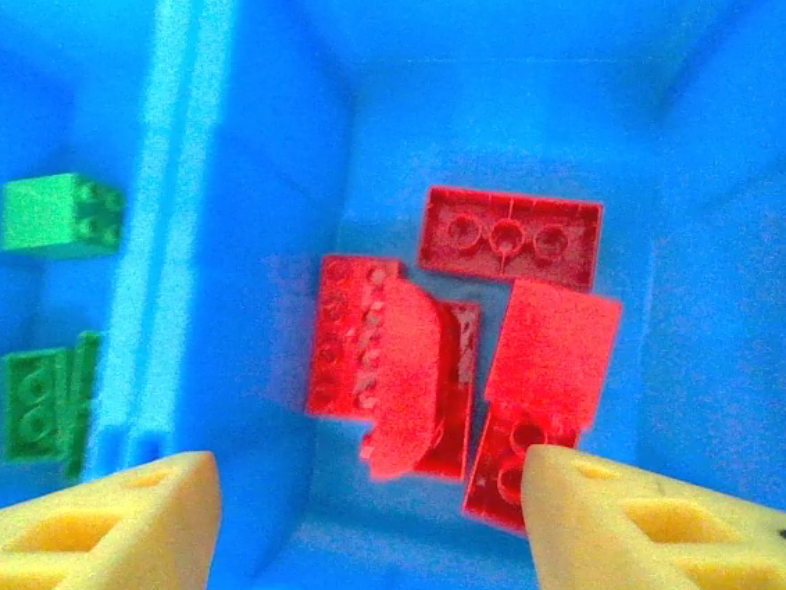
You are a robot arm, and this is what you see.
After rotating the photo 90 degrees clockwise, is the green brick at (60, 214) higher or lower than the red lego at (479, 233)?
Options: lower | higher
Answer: higher
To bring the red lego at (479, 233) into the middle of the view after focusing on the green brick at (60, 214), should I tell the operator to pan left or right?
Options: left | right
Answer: right
